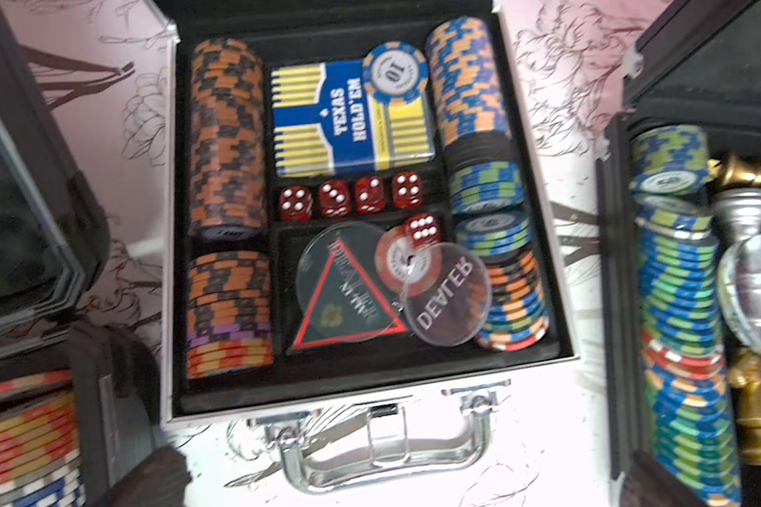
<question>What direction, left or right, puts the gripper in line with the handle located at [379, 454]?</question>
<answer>left</answer>
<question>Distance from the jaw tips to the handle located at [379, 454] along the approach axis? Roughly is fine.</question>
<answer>0.09 meters</answer>
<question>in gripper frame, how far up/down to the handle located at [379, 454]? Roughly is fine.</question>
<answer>down 0.12 meters</answer>
